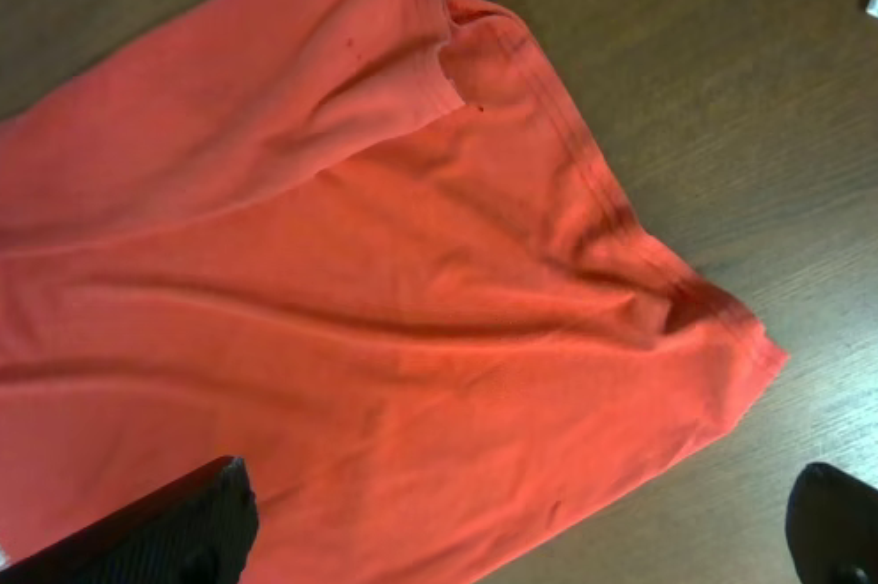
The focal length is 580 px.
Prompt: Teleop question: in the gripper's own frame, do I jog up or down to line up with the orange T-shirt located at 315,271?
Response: To aim directly at the orange T-shirt located at 315,271, the end effector must shift, in its own frame, down.

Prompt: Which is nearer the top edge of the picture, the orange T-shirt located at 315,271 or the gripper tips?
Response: The orange T-shirt located at 315,271 is nearer the top of the picture than the gripper tips.

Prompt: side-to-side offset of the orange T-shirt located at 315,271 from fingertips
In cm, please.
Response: 12.6 centimeters left to line up with the orange T-shirt located at 315,271.

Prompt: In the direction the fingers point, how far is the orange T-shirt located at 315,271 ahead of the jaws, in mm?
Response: 247 millimeters along the approach axis.

